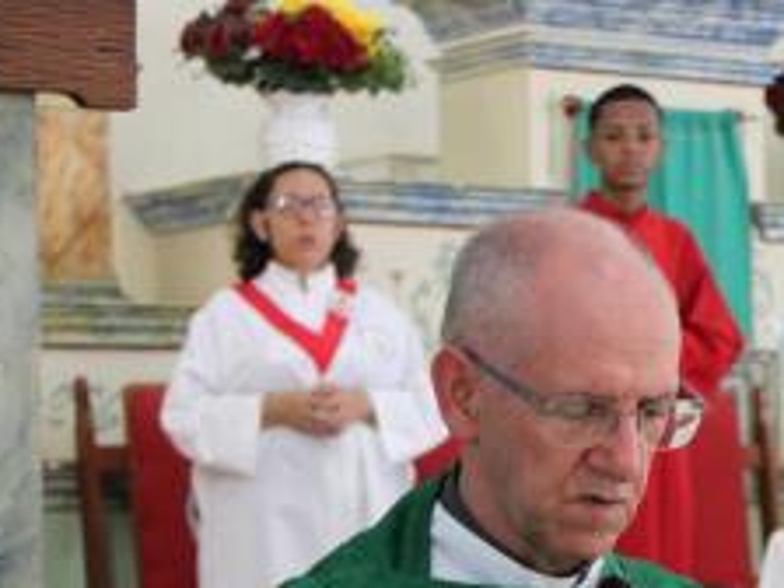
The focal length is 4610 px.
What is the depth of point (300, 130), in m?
11.72
